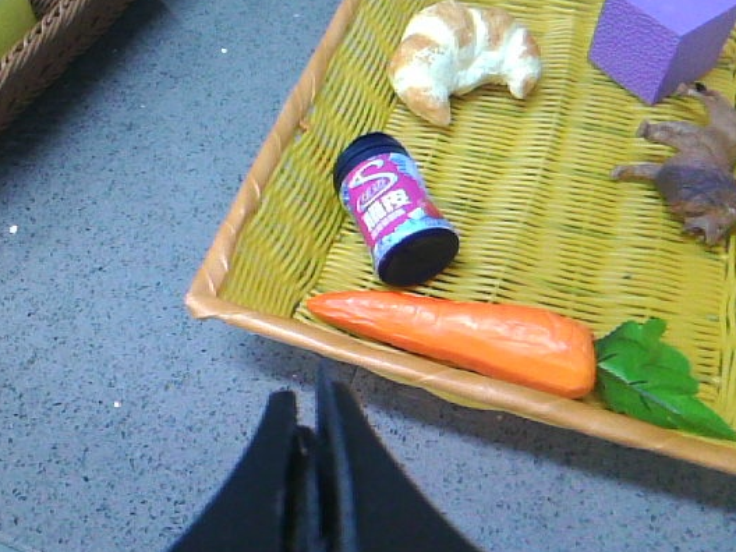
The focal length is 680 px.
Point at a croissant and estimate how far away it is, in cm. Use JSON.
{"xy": [464, 59], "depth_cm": 45.2}
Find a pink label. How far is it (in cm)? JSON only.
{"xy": [395, 208], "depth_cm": 35.8}
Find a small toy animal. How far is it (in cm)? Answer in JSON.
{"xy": [694, 176], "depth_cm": 38.9}
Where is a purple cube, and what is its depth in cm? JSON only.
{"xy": [669, 28], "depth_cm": 41.7}
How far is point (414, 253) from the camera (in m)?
0.356
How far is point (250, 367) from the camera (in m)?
0.365
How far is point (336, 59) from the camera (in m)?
0.441
